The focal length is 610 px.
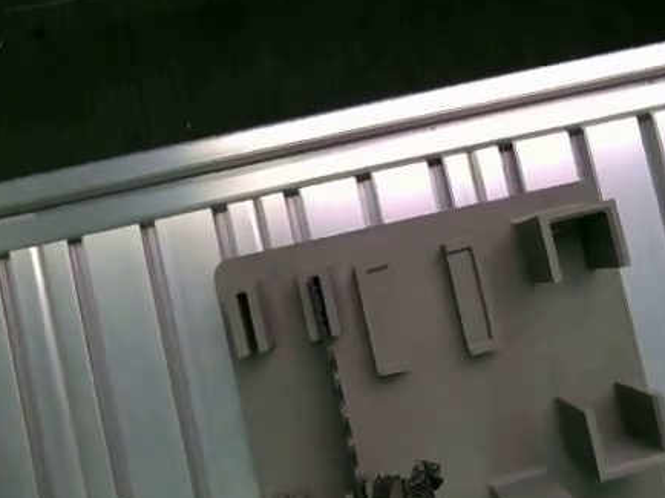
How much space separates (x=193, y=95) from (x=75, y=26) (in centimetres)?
26.2

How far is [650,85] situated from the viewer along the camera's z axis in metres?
0.327

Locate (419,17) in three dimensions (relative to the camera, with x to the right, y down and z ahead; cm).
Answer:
(16.5, -44.1, 114.5)

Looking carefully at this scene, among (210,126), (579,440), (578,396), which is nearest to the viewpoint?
(579,440)

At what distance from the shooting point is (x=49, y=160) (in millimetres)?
1148

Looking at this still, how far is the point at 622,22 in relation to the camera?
3.737ft

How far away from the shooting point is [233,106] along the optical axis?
3.731ft

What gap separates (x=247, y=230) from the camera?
328 mm

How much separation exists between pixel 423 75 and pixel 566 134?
0.851m

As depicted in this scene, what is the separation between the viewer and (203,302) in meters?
0.327

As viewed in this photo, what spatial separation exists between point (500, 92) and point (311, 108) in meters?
0.837

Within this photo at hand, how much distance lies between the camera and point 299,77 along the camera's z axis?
44.83 inches

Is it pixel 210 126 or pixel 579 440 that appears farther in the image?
pixel 210 126

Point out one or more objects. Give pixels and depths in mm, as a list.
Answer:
- ram [343,399]: 308 mm
- plate [486,406]: 313 mm

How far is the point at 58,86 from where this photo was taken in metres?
1.153

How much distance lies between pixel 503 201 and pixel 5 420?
289 mm

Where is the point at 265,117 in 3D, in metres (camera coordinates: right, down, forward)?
(-0.123, -0.245, 1.134)

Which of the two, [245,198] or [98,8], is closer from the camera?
[245,198]
